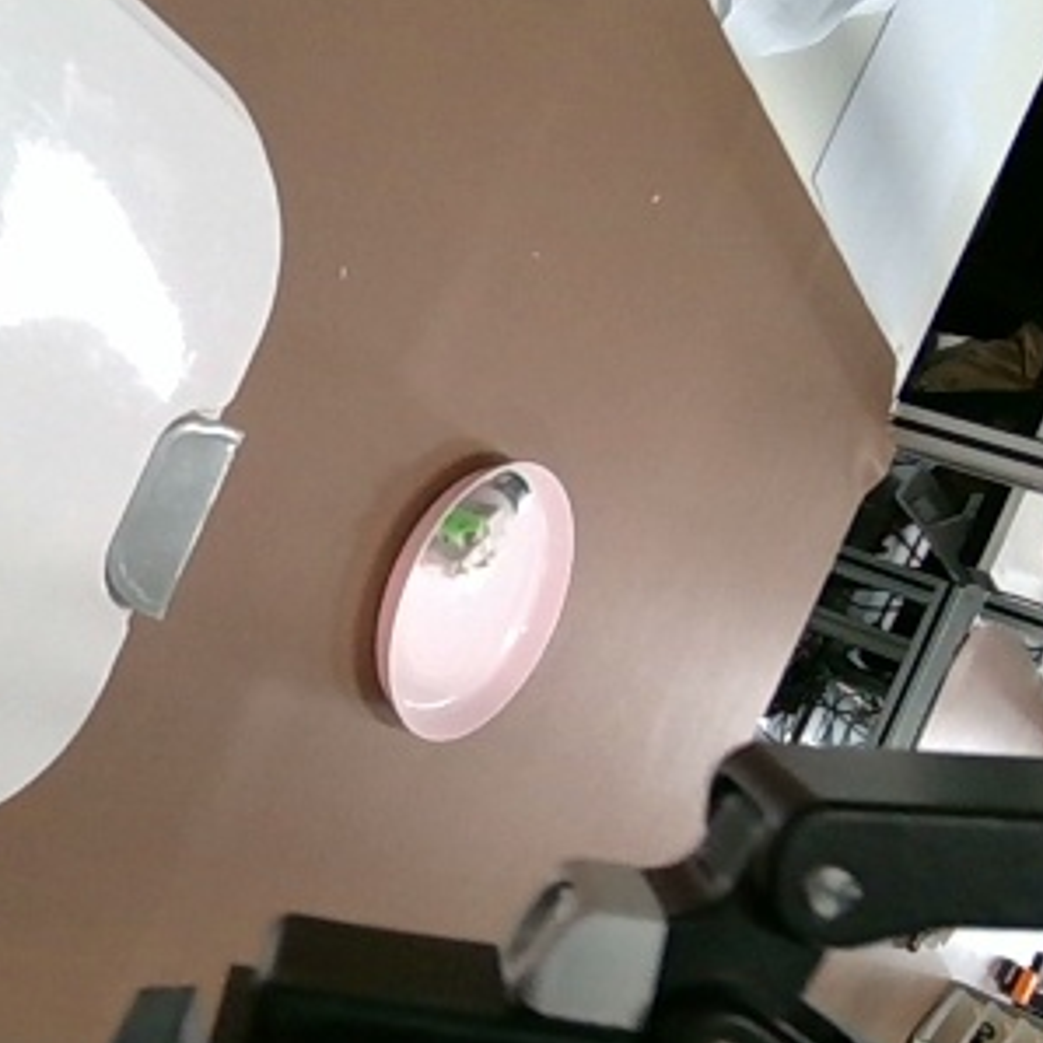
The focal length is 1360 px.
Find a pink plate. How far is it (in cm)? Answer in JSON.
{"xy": [481, 572], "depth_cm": 81.0}
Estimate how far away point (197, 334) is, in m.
0.39
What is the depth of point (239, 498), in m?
0.65
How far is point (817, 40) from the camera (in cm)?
93.4
